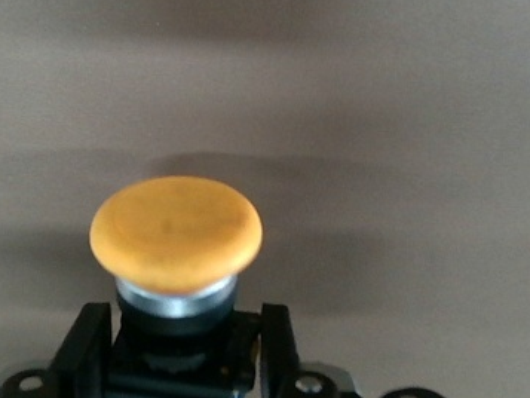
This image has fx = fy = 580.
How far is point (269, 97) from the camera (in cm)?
16.0
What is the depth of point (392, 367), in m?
0.19
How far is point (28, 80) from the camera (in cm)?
16.0
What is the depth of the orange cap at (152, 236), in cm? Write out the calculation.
True span ≈ 3.8 cm
Edges: (89, 236), (260, 236)
Span in pixels = 260 - 89 = 171 px
Depth = focal length * true span / span in pixels = 580 * 3.8 / 171 = 12.9 cm
